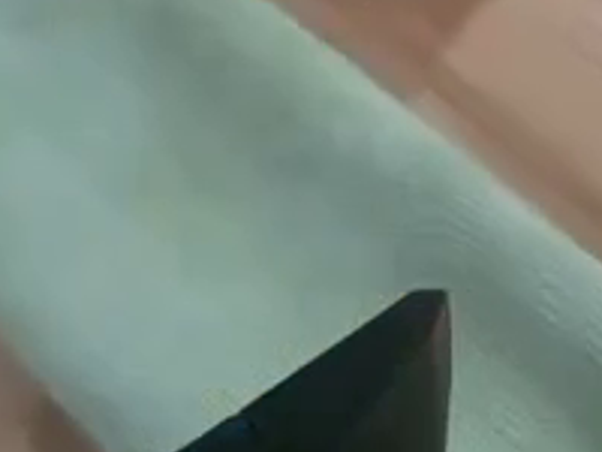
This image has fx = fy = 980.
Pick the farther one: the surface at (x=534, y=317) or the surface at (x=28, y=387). surface at (x=28, y=387)
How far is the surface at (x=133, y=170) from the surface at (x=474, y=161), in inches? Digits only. 3.4
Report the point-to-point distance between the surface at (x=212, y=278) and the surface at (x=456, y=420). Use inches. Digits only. 2.7
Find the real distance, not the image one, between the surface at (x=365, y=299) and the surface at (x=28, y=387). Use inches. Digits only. 3.3
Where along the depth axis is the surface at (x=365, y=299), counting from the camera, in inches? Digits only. 9.1
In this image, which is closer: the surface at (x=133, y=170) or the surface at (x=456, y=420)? surface at (x=456, y=420)
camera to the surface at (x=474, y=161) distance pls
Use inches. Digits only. 9.0
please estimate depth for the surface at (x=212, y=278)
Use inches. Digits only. 9.7
